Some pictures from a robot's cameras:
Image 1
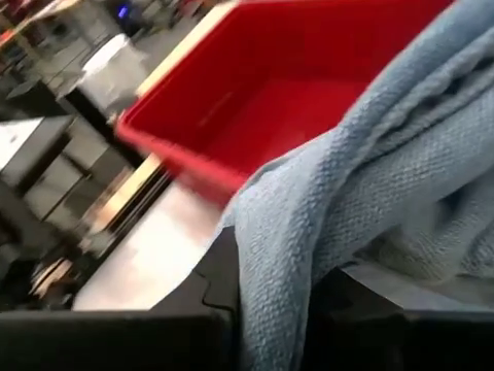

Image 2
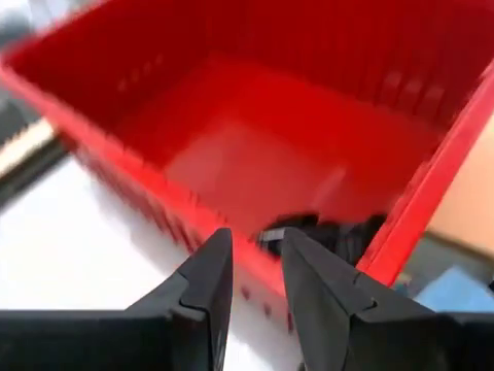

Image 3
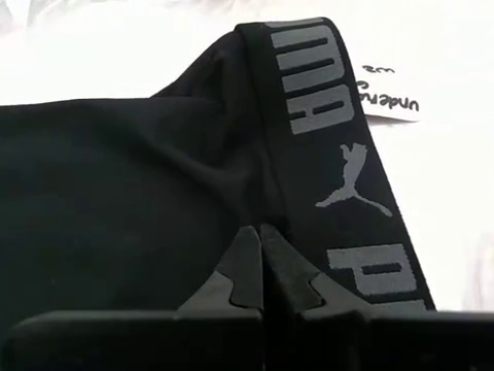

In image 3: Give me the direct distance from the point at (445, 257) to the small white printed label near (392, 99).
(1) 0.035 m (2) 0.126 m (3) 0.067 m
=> (3) 0.067 m
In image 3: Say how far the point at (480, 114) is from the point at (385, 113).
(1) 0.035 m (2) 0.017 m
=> (1) 0.035 m
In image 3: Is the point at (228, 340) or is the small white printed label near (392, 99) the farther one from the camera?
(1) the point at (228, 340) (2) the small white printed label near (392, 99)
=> (2) the small white printed label near (392, 99)
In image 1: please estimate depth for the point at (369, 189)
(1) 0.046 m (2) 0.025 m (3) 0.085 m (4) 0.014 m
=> (3) 0.085 m
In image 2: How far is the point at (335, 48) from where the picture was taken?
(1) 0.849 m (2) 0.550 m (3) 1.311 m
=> (2) 0.550 m
